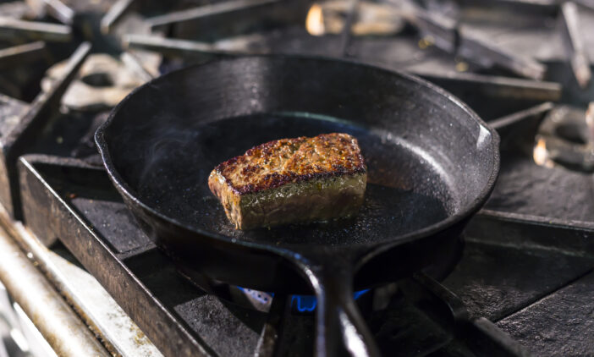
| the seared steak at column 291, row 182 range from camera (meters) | 0.53 |
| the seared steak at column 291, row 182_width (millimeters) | 58 |
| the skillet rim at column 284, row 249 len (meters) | 0.24 |
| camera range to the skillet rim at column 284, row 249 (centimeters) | 44 |
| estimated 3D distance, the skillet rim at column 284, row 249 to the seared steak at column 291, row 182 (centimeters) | 10 |
